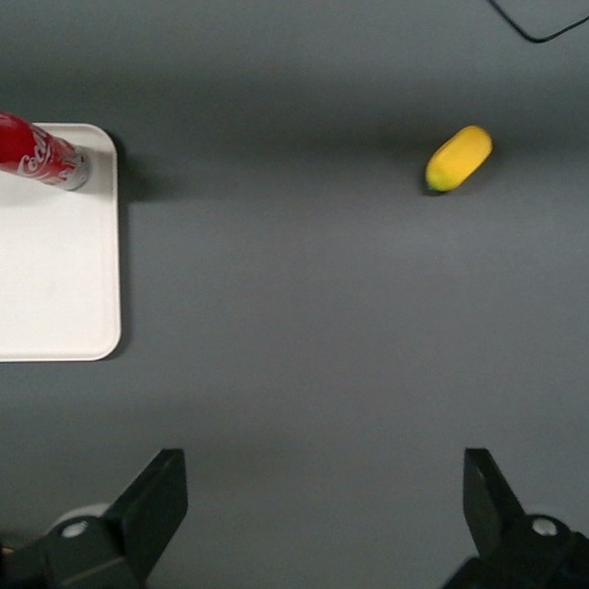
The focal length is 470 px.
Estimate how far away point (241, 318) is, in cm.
55.5
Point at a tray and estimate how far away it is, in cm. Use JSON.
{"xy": [37, 270], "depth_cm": 53.5}
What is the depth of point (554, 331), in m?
0.581
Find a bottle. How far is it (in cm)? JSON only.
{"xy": [20, 147], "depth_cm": 42.0}
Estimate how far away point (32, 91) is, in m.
0.524
